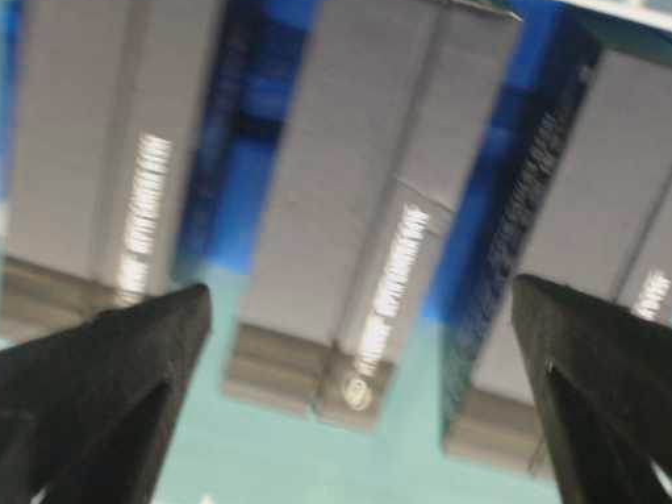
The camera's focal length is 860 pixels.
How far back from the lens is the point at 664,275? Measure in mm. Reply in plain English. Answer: 252 mm from the camera.
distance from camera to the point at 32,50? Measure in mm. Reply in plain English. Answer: Looks like 243 mm.
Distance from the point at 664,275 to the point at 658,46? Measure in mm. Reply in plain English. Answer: Close to 67 mm.
